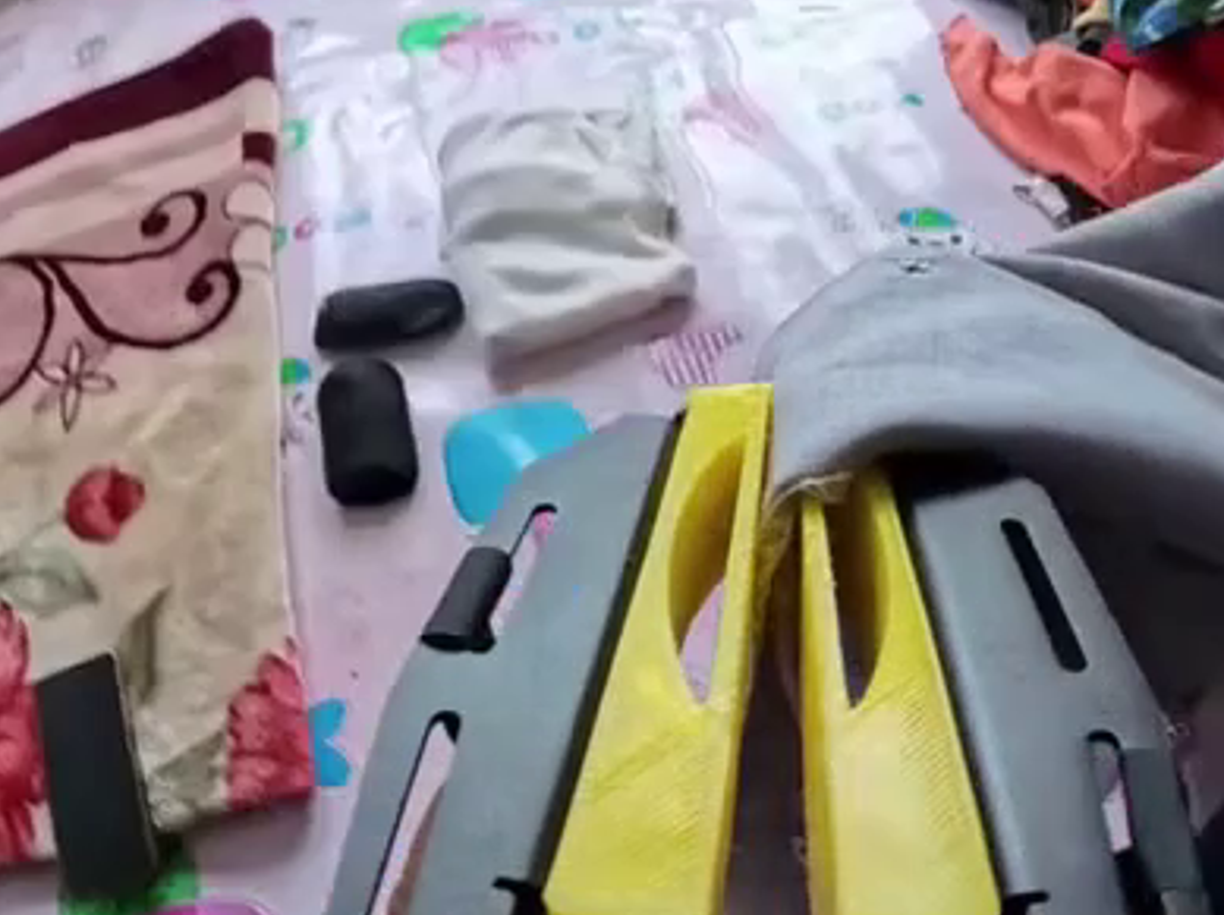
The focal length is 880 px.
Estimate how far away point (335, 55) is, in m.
1.237
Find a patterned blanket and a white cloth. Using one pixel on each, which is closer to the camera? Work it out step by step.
Patterned blanket: at (4, 410), depth ≈ 78.2 cm
White cloth: at (561, 221), depth ≈ 91.0 cm
Depths: 78.2 < 91.0
Closer: patterned blanket
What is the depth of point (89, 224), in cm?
96.5
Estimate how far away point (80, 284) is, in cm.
89.7
